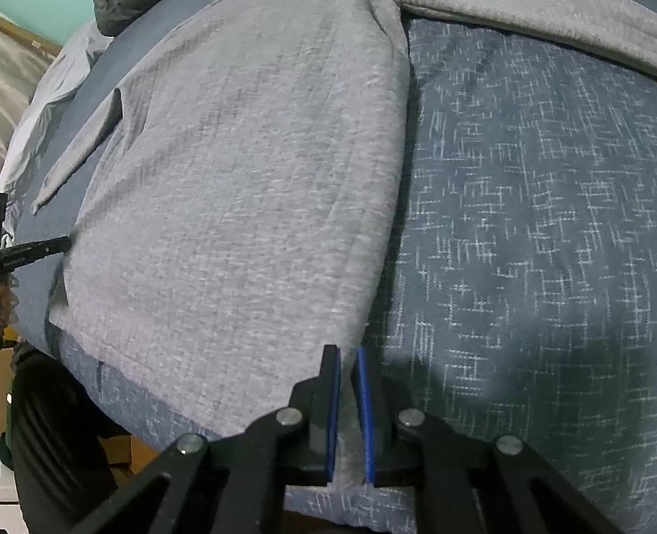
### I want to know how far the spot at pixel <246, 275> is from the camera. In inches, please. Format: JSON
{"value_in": 7.9}

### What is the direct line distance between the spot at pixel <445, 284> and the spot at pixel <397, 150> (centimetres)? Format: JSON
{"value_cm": 8.6}

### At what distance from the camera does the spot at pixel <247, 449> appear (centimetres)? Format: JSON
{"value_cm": 6.6}

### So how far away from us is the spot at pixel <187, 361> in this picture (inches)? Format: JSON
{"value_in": 7.9}

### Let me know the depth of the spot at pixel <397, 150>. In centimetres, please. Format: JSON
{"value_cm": 18.2}

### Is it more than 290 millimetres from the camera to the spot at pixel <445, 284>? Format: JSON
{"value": false}

